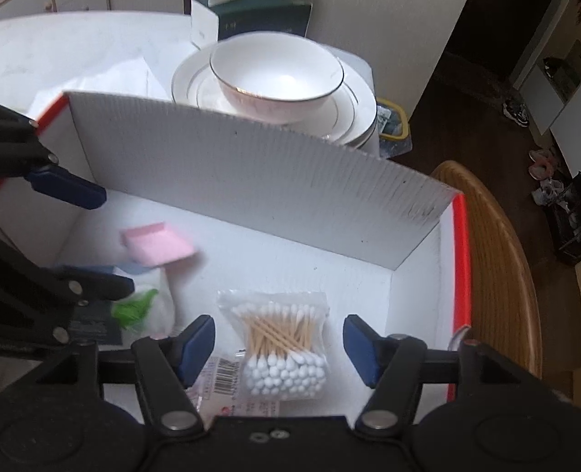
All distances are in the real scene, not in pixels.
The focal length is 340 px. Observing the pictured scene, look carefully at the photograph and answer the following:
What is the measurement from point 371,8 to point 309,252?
1044mm

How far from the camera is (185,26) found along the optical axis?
455 mm

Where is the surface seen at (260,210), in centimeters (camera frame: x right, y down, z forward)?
(-2.3, -1.9, 25.4)

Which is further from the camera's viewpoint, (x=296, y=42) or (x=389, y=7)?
(x=389, y=7)

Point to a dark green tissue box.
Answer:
(251, 14)

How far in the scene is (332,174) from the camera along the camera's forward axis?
208 millimetres

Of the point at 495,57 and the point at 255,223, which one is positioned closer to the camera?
the point at 255,223

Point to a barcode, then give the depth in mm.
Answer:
[224,376], 175 mm

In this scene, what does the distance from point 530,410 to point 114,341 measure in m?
0.211

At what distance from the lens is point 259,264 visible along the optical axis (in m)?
0.263

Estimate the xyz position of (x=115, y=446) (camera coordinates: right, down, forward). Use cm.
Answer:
(-2.9, 3.5, 4.3)

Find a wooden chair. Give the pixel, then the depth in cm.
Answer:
[503, 250], 28.6 cm

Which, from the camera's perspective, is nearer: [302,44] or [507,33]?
[302,44]

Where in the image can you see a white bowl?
(280, 73)

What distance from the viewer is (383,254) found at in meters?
0.261

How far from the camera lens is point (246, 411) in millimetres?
163

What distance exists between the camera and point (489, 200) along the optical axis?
12.38 inches

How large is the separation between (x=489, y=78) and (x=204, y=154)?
2949mm

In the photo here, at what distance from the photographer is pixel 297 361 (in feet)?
0.569

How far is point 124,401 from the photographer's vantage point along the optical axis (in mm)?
189

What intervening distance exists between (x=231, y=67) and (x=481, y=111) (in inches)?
89.57
